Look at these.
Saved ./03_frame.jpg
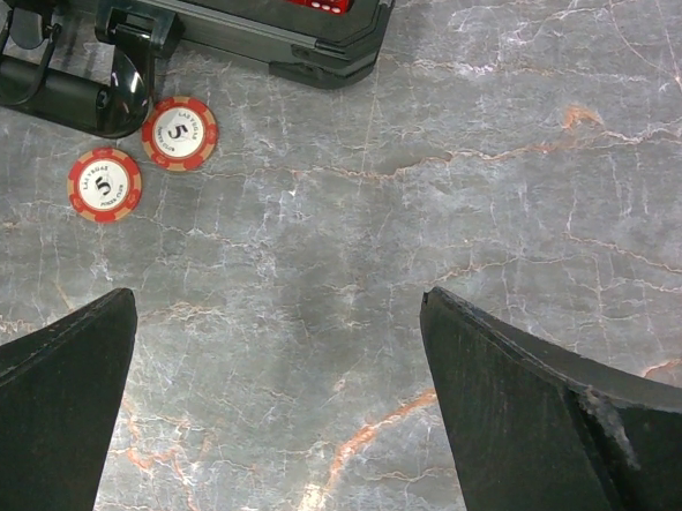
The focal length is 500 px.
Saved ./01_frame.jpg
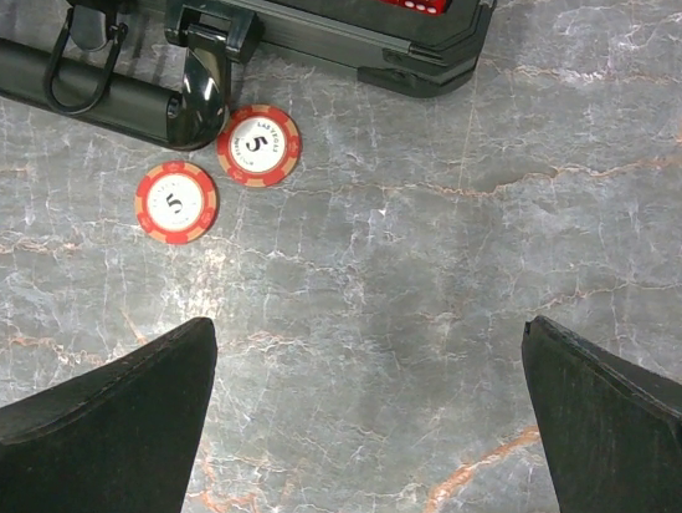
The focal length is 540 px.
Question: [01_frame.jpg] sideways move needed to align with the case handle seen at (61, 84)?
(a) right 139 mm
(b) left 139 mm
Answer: b

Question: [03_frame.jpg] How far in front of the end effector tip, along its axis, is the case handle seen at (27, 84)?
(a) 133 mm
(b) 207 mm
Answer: a

